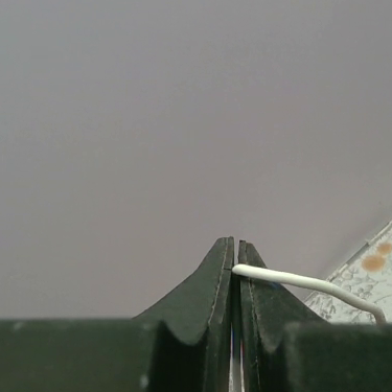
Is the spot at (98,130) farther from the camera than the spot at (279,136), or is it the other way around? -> The spot at (279,136).
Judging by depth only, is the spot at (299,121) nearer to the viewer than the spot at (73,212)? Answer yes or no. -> No.
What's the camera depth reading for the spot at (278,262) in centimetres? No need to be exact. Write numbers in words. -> Sixty-six centimetres.
